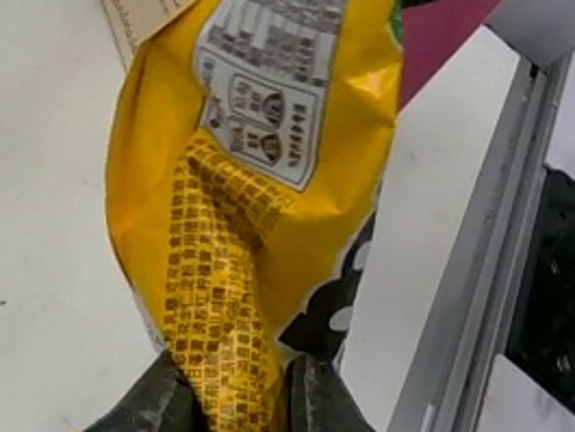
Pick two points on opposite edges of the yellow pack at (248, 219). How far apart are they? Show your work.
True span ≈ 4.4 cm
Edges: (106, 187), (360, 244)
Apparent span = sqrt((360 - 106)^2 + (244 - 187)^2) = 260 px
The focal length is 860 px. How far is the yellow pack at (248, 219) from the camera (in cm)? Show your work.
Depth = focal length * true span / apparent span = 860 * 4.4 / 260 = 14.6 cm
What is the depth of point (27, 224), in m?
0.38
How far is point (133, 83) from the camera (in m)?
0.14
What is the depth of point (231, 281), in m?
0.13
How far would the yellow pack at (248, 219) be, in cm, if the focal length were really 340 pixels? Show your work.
Depth = focal length * true span / apparent span = 340 * 4.4 / 260 = 5.8 cm
